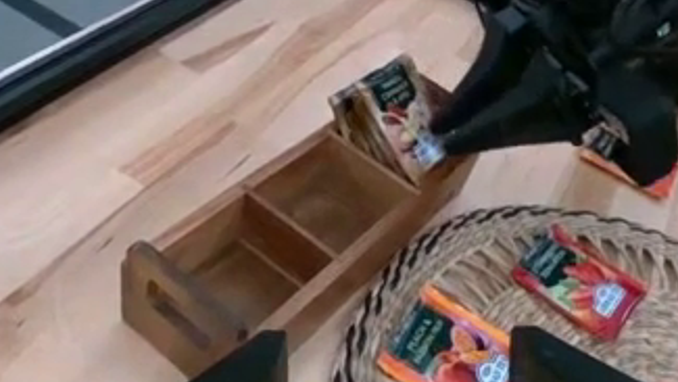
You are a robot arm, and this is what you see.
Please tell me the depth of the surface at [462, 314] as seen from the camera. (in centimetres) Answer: 39.4 centimetres
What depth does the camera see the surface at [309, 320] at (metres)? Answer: 0.351 metres
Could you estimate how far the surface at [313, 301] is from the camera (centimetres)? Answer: 33.7 centimetres
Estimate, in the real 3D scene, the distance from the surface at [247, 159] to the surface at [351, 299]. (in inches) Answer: 5.1 inches
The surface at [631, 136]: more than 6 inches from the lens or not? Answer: Yes
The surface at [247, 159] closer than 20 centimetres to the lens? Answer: No
